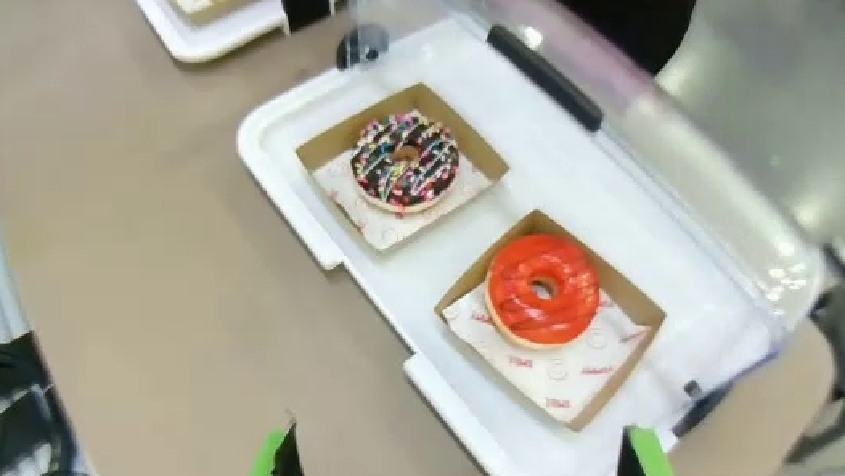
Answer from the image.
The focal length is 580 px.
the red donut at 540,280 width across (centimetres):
9
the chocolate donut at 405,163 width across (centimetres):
9
